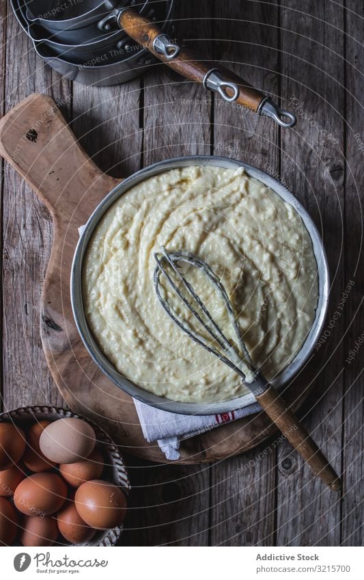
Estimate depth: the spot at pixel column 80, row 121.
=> 96.3 cm
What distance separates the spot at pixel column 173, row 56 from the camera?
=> 84.8 cm
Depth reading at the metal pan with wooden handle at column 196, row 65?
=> 85.3 cm
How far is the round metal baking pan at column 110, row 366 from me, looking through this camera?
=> 85.2 cm
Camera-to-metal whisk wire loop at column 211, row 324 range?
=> 83.5 cm
